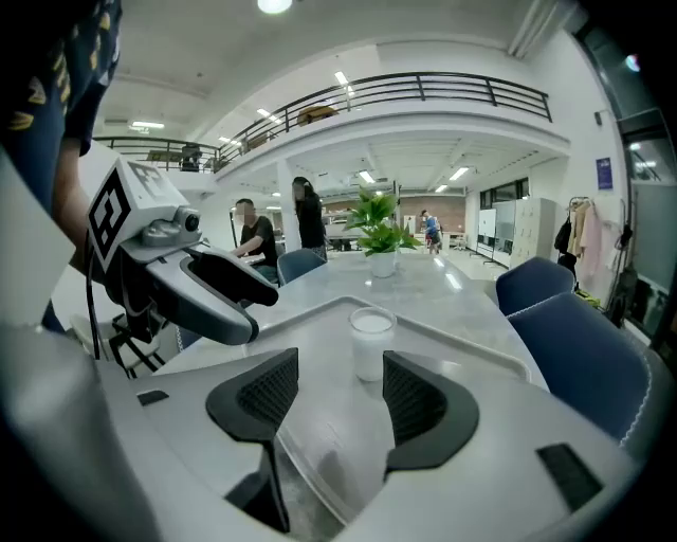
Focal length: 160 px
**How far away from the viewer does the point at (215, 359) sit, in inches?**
8.5 inches

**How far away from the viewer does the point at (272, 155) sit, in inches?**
104.1 inches

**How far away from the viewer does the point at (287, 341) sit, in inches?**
10.5 inches

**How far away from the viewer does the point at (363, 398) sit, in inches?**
6.1 inches

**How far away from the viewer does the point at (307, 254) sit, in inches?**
36.9 inches

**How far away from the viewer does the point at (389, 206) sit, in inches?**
18.5 inches

